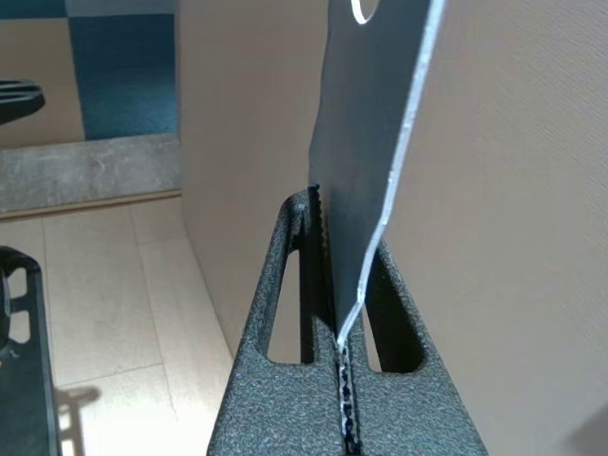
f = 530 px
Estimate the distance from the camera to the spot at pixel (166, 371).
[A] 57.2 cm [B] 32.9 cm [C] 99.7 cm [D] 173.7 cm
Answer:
[C]
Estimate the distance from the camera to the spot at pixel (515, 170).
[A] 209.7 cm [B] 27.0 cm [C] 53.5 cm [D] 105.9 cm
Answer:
[B]
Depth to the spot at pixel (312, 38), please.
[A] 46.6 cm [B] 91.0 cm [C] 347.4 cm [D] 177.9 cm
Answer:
[A]
